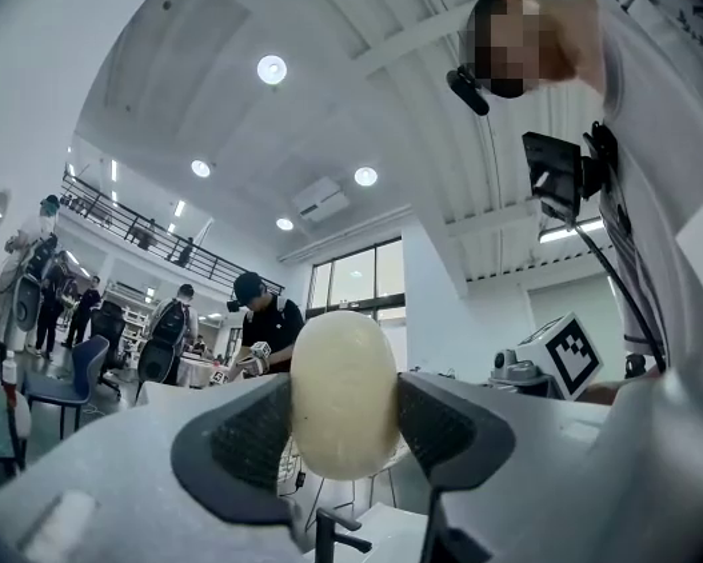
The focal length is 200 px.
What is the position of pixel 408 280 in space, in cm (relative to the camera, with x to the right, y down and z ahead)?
(131.5, -1.3, 451.7)

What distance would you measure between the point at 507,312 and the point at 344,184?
4891 millimetres

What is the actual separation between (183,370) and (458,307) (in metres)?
4.447

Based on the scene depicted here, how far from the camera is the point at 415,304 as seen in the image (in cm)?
422.1

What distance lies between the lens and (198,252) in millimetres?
5104

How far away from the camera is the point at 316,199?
527.1cm

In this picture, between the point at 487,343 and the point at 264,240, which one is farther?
the point at 264,240

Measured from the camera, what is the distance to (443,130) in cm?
127.1

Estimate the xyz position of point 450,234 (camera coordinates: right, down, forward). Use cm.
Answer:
(117.9, -55.9, 223.4)

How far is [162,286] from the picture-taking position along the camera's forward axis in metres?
4.399

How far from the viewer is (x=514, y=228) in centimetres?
218.8

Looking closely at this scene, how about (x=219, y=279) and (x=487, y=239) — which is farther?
(x=219, y=279)

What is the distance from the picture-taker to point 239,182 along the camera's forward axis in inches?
203.36

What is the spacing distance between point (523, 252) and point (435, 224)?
1970mm

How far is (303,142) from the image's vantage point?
416.6 cm

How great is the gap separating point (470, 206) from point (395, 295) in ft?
10.327

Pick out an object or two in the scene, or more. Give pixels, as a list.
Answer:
- soap [344, 394]
- black faucet [327, 542]

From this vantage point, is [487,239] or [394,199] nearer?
[487,239]
